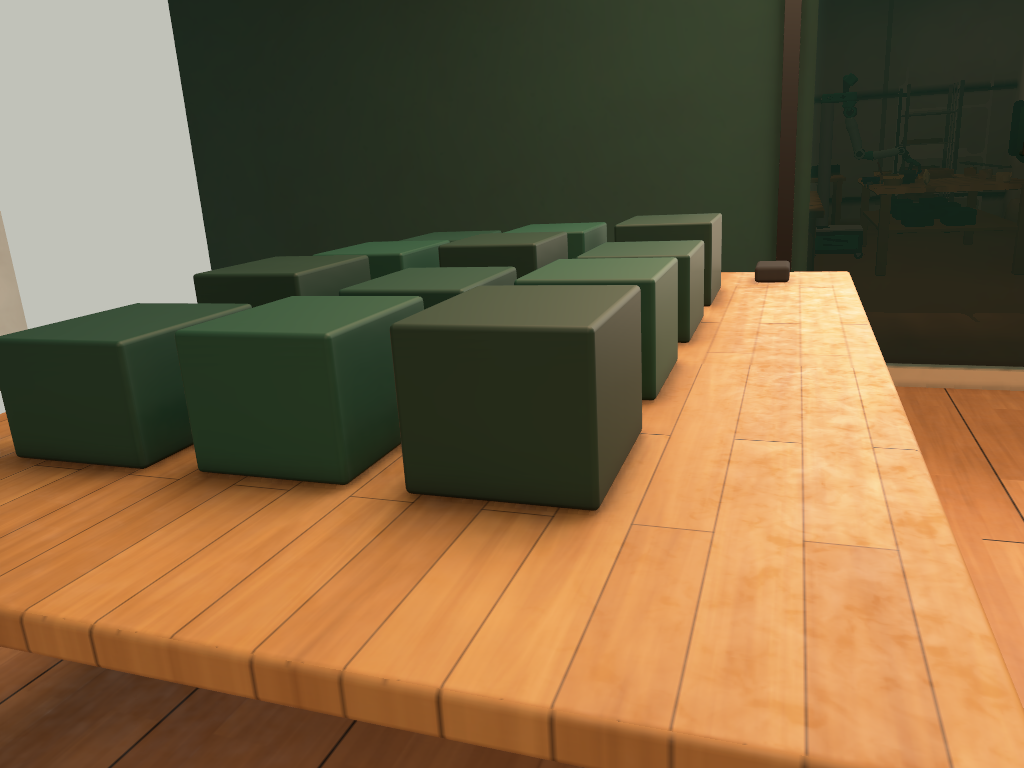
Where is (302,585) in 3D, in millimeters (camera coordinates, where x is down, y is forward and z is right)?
(202, 785, -210)

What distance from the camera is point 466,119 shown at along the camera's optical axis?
4.186m

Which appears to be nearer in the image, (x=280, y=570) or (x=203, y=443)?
(x=280, y=570)

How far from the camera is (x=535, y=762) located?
153.8 centimetres

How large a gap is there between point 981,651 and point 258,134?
4.731 meters

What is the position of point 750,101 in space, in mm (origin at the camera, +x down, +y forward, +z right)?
(-1338, 3707, 1130)

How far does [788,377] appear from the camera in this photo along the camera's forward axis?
54.73 inches

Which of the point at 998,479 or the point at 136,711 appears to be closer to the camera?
the point at 136,711

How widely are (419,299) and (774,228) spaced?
305.4 centimetres

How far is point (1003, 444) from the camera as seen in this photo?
296.7 cm

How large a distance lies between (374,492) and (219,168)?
14.301ft

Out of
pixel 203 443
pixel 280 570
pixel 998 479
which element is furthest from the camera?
pixel 998 479

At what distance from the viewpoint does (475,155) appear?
422.5cm

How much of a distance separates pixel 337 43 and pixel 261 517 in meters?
3.984

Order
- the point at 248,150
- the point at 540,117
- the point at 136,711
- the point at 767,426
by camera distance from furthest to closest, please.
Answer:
1. the point at 248,150
2. the point at 540,117
3. the point at 136,711
4. the point at 767,426

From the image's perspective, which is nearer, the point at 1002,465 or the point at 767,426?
the point at 767,426

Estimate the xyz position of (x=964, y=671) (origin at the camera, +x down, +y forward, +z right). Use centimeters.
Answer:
(22.1, 60.2, 34.8)

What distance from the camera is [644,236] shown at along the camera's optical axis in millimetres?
2058

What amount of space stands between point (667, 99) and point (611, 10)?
1.659ft

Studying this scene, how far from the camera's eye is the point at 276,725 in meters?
1.684

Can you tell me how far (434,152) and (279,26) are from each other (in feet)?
3.776

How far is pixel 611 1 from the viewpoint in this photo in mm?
3788

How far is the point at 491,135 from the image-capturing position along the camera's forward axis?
13.666ft
